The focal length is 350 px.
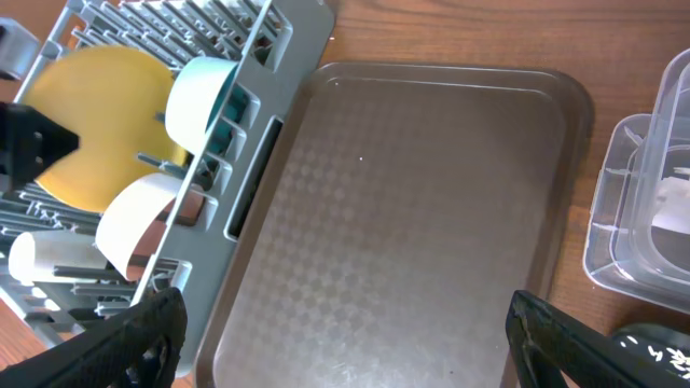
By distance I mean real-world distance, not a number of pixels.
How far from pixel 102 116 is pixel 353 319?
1.026 ft

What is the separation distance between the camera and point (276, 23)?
0.385 metres

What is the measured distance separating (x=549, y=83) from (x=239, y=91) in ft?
0.970

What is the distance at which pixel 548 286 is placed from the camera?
26.9cm

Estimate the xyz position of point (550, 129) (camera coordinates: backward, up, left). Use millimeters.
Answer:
(-301, 54, -181)

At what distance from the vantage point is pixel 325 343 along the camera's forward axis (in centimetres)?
33.1

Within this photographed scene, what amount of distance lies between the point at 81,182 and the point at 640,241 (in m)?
0.441

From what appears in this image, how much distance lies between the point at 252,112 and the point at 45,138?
184mm

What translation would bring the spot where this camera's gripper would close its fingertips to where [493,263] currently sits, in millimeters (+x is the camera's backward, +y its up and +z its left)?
(-195, -24, -126)

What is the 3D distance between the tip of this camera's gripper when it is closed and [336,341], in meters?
0.254

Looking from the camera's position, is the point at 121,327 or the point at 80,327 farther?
the point at 80,327

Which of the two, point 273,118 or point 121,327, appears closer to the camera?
point 121,327

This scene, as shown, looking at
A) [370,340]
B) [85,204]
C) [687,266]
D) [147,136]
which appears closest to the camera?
[687,266]

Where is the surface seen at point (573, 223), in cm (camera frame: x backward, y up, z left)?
(-27.5, -2.5, -18.3)

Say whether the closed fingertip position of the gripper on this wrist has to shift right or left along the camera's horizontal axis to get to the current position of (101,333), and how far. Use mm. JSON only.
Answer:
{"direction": "left", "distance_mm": 46}

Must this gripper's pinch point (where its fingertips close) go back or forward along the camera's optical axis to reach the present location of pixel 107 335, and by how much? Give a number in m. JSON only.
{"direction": "back", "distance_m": 0.028}

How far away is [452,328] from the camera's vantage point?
0.289m

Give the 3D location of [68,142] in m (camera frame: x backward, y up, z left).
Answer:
(-0.315, 0.045, 0.248)

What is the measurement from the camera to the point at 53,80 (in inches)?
12.69

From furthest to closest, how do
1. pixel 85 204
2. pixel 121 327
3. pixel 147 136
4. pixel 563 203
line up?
1. pixel 147 136
2. pixel 85 204
3. pixel 563 203
4. pixel 121 327

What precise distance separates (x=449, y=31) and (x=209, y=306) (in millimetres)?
401

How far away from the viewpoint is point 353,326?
1.066ft

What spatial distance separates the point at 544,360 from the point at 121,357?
0.092 meters

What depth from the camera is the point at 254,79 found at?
14.65 inches

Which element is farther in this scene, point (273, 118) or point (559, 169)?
point (273, 118)

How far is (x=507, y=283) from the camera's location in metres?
0.282

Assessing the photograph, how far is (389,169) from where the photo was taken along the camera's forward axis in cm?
35.5
